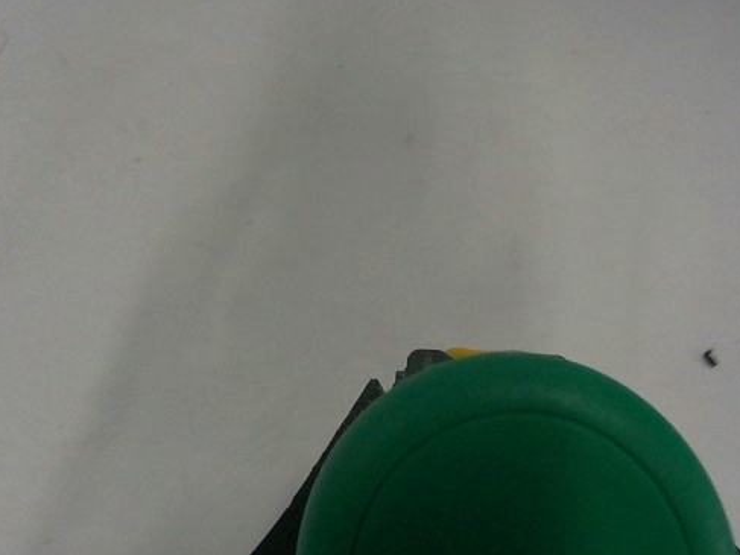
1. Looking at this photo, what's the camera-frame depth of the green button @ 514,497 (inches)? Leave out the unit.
2.4
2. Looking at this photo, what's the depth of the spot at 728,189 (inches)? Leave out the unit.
9.6
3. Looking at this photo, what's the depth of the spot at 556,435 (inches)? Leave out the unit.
2.4
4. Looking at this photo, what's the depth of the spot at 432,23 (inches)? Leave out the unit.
10.7
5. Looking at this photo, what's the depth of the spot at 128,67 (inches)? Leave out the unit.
10.0
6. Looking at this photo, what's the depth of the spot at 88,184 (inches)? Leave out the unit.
9.1
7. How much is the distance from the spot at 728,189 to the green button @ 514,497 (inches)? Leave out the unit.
9.2
